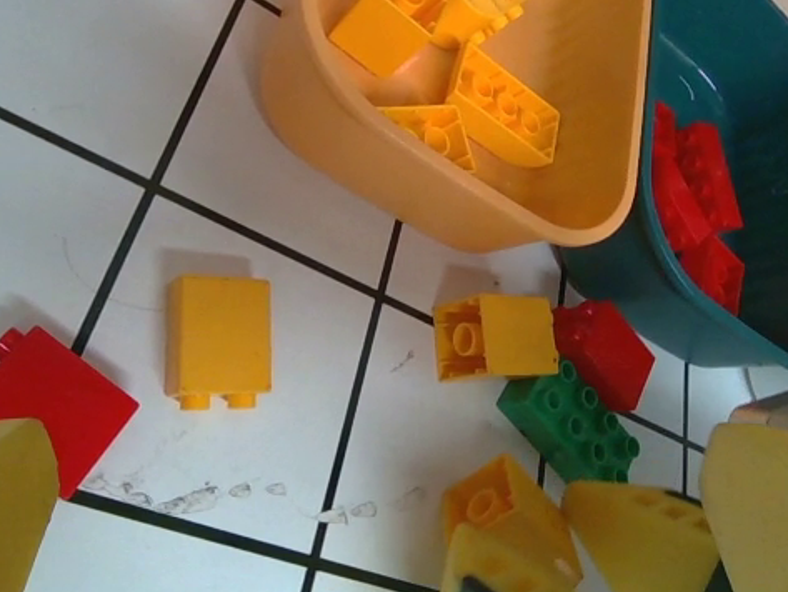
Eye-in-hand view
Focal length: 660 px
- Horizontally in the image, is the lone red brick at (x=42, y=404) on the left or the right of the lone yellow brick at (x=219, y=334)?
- Left.
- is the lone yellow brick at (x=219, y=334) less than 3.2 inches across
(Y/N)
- Y.
